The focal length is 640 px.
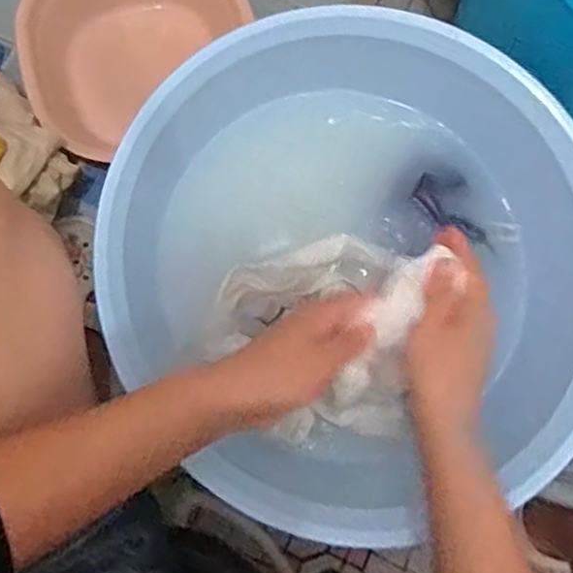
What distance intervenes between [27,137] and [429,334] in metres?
0.444

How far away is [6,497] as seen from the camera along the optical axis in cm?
35.8

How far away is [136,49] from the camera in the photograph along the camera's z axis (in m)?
0.811

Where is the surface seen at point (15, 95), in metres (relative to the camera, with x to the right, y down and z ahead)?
(-0.305, -0.215, 0.670)

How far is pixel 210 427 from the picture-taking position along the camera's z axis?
0.398 metres

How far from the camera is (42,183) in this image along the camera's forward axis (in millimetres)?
626

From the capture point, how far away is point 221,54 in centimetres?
49.3

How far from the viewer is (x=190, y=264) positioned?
0.581m

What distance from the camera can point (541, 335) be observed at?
58.3cm

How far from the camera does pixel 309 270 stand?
58.5 centimetres

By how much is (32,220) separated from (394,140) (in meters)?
0.347

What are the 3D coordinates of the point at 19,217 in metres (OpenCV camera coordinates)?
(-0.164, -0.044, 0.381)

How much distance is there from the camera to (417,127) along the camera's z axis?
59.5cm

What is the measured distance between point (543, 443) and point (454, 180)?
23.2cm

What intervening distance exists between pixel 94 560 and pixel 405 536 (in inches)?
8.22

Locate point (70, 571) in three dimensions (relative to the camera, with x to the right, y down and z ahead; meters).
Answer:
(-0.142, 0.176, 0.450)
